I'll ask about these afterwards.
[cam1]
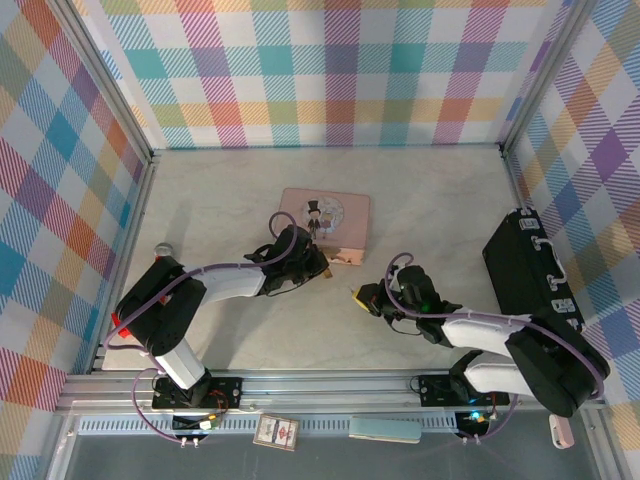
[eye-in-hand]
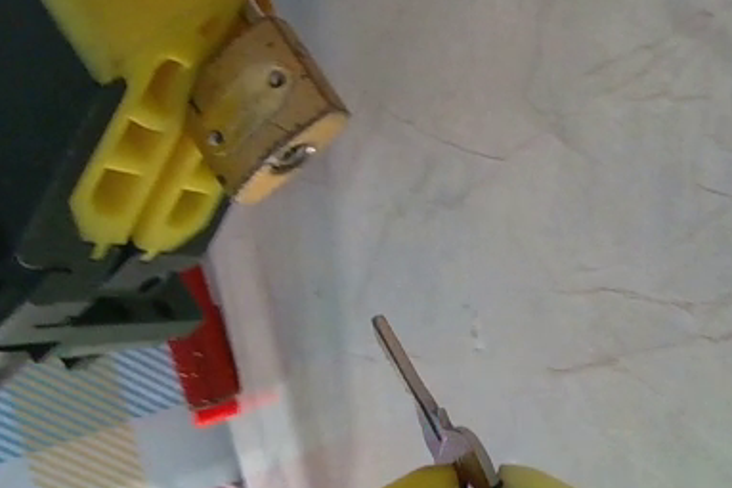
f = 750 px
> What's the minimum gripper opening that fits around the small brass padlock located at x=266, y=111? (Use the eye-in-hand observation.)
0.029m
